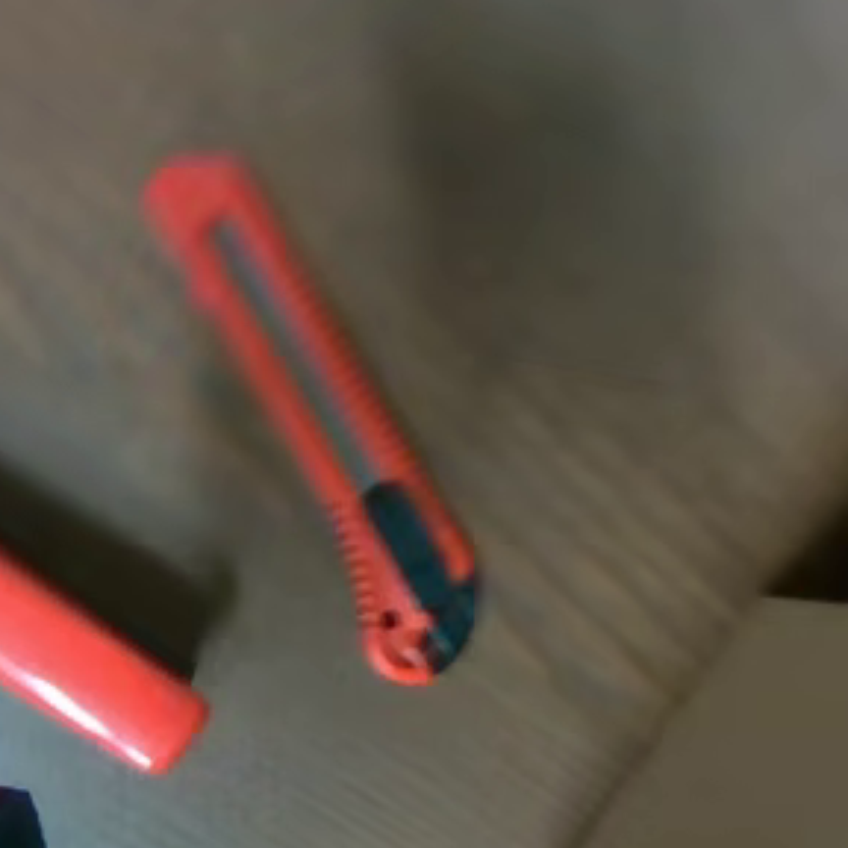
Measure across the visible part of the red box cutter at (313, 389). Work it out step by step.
Actual size ~ 14.8 cm
Edges: (197, 156), (450, 665)
Size in the image = sqrt((450 - 197)**2 + (665 - 156)**2) = 568 px
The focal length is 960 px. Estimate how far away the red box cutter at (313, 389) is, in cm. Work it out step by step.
Distance from the camera = focal length * actual size / size in the image = 960 * 14.8 / 568 = 25.0 cm
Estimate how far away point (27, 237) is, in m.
0.23
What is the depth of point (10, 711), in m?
0.23
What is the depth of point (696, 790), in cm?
26.1
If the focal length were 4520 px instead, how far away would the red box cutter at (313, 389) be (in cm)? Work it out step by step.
Distance from the camera = focal length * actual size / size in the image = 4520 * 14.8 / 568 = 117.8 cm
